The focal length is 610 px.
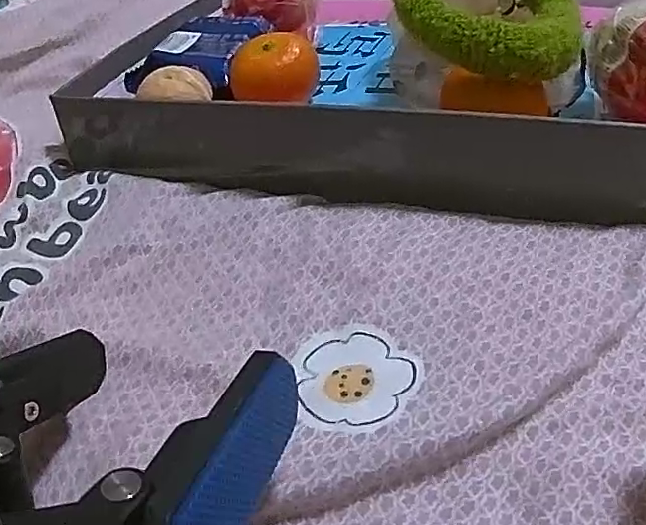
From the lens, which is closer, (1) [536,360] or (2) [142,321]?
(1) [536,360]

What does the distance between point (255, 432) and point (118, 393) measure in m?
0.082

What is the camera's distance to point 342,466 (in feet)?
0.468

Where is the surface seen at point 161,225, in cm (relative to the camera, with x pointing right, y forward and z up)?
(-6.1, 22.2, 1.2)

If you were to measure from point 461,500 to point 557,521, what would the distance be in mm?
22

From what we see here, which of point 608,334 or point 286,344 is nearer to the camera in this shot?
point 608,334

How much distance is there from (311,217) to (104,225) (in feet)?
0.283

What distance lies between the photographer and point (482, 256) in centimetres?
18.0

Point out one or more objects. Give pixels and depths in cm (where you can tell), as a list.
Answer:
- green ring [482,8]
- tray [433,162]: 19.4 cm

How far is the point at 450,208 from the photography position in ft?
0.663

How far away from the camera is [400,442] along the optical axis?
14.5 cm

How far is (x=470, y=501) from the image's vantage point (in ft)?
0.424

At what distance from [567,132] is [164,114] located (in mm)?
147

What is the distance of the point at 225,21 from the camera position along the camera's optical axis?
0.299 m

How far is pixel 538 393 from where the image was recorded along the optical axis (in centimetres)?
14.5

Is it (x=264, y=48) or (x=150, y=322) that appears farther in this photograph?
(x=264, y=48)

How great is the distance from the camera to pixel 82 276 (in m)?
0.213

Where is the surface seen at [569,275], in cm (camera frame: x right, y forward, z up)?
(7.1, 16.7, -0.5)
